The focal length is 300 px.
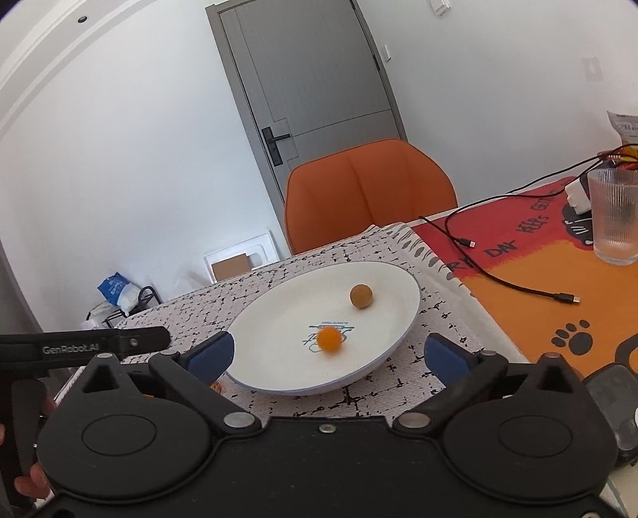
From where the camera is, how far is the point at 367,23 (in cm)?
135.0

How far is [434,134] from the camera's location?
1.286 m

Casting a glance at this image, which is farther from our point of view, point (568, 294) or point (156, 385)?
point (568, 294)

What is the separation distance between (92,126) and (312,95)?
1524 millimetres

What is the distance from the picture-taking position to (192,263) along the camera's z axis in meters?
1.802

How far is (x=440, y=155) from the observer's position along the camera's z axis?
131.4 cm

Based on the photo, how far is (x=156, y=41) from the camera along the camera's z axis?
126.6 centimetres

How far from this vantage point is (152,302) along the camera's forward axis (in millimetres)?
1800

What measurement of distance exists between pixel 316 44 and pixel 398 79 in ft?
1.740

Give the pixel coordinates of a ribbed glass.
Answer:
(614,215)

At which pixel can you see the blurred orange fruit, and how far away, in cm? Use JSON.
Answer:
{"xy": [330, 339], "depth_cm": 27.3}

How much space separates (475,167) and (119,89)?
2120 millimetres

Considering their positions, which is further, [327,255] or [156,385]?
[327,255]

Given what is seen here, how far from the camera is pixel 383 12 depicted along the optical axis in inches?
43.10

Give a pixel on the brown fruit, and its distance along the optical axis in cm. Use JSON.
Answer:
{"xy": [361, 296], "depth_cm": 31.9}

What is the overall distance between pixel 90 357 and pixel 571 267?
447 millimetres

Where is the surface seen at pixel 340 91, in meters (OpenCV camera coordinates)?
(0.073, -0.992, 1.523)

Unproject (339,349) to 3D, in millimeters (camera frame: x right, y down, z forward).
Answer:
(12, 83, 277)

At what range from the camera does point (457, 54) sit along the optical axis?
0.790m
